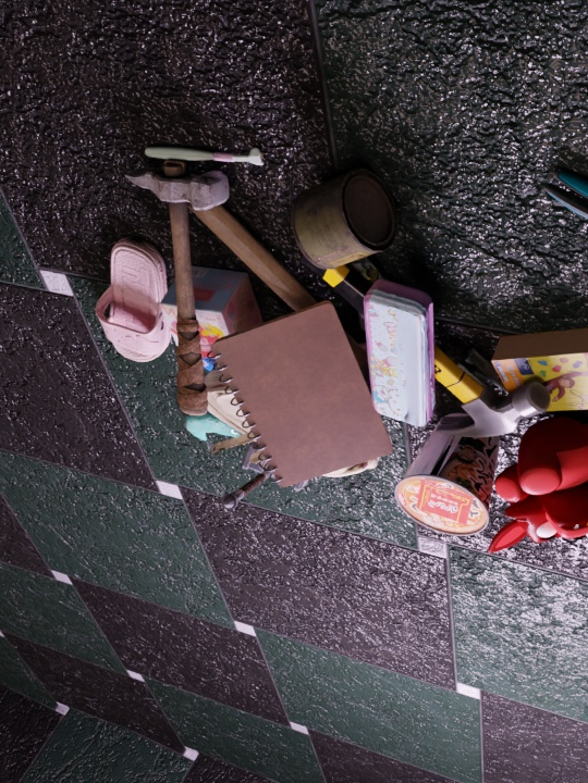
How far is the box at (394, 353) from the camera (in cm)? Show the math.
Edge pixels: (397, 283), (399, 421)
Physical size ≈ 15.7 cm
Apparent size = sqrt((399 - 397)^2 + (421 - 283)^2) = 138 px
Focal length ≈ 1000 px
Distance = focal length * physical size / apparent size = 1000 * 15.7 / 138 = 113.8 cm
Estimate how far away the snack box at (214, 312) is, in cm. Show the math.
Edge pixels: (170, 331), (250, 280)
Physical size ≈ 12.2 cm
Apparent size = sqrt((250 - 170)^2 + (331 - 280)^2) = 95 px
Distance = focal length * physical size / apparent size = 1000 * 12.2 / 95 = 128.4 cm
